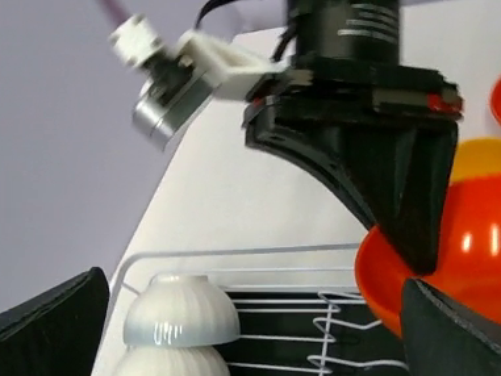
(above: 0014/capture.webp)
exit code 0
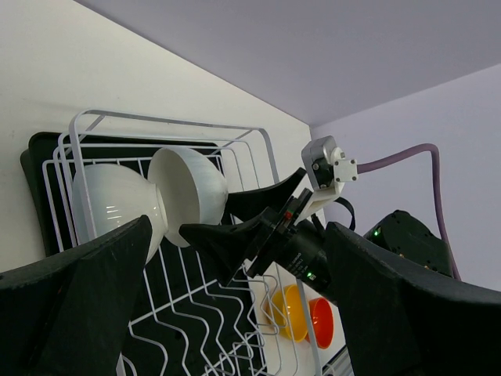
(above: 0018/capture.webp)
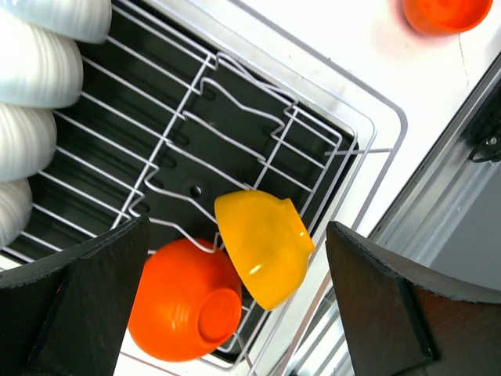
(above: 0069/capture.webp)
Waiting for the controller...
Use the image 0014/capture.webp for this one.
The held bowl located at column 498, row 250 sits 26 centimeters from the camera.
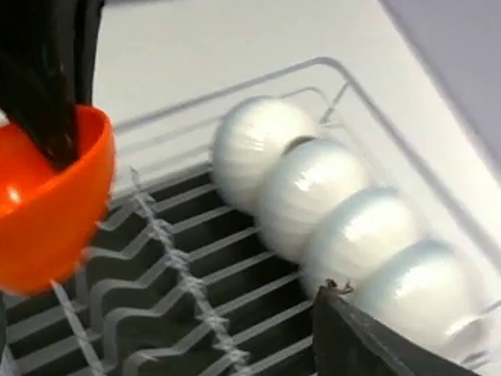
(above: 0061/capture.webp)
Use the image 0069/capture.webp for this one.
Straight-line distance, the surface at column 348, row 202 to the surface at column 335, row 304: 14 centimeters.
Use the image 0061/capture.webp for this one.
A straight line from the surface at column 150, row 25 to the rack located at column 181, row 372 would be 47 centimeters long.
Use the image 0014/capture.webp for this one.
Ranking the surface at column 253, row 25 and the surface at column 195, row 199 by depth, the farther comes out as the surface at column 253, row 25.
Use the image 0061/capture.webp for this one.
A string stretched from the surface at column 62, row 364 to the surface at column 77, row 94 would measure 27 centimeters.
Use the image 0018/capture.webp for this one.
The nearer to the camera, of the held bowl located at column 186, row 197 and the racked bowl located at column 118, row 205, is the racked bowl.
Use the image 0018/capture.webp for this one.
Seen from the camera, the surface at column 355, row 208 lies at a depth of 97 centimeters.
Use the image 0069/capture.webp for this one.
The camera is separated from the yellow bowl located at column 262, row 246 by 24 centimeters.
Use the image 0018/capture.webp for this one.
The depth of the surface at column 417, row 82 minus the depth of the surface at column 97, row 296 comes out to 72 centimeters.
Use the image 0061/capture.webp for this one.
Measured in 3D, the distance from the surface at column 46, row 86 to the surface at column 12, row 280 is 10 centimeters.
